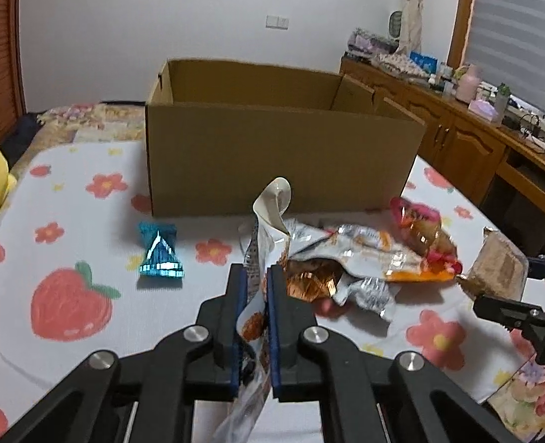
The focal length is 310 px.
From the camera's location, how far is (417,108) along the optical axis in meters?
1.56

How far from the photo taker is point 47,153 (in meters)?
0.37

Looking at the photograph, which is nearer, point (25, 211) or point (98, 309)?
point (98, 309)

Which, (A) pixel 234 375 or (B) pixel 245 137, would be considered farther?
(B) pixel 245 137

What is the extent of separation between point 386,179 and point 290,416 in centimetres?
28.1

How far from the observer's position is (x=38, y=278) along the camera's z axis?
21.0cm

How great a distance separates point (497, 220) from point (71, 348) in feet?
6.21

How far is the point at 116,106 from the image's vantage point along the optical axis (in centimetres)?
120.1

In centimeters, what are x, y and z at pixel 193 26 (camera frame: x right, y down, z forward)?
(-51.7, -128.9, 169.9)

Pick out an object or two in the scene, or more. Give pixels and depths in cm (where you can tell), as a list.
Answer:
- open cardboard box (278,158): 29.3 cm
- long clear snack packet (258,264)
- blue candy wrapper (160,251): 25.3 cm
- flowered tablecloth (63,314): 19.3 cm

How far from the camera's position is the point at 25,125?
0.82 m

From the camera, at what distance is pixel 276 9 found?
1787mm

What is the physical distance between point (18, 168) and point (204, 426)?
820 mm

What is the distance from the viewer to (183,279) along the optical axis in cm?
24.9

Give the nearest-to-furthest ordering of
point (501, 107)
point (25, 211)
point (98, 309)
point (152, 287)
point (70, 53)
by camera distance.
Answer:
1. point (98, 309)
2. point (152, 287)
3. point (25, 211)
4. point (501, 107)
5. point (70, 53)

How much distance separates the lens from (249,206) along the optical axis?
1.091 ft

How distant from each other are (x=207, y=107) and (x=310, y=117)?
9.5cm

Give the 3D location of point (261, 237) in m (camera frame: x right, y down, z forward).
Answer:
(-0.005, 0.007, 0.133)
